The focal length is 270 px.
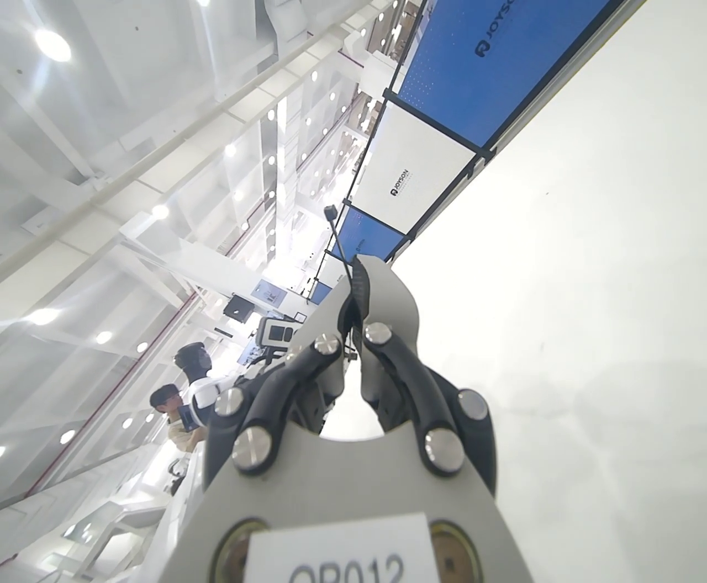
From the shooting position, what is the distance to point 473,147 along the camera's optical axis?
2.315 metres

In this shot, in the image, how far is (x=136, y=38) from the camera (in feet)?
15.752

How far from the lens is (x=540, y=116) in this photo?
0.381 metres

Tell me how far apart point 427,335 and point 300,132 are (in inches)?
400.53

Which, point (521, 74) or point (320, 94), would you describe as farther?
point (320, 94)

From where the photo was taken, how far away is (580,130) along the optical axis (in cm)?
27.5

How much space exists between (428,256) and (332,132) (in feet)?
34.396

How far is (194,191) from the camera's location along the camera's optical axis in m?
6.509

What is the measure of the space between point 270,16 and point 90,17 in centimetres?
459.0

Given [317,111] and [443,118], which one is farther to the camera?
[317,111]

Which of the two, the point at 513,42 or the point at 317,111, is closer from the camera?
the point at 513,42

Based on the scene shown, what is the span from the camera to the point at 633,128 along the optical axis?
0.683ft

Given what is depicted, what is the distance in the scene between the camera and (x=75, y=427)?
6.430m

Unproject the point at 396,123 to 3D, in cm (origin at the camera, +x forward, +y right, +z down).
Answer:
(236.5, 37.7, -146.8)

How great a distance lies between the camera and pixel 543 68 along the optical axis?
1761mm

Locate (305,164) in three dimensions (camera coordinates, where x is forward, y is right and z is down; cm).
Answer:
(911.8, -190.8, -419.7)

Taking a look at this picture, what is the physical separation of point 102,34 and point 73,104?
1.342m

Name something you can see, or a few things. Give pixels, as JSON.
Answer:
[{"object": "zip tie", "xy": [337, 234]}]
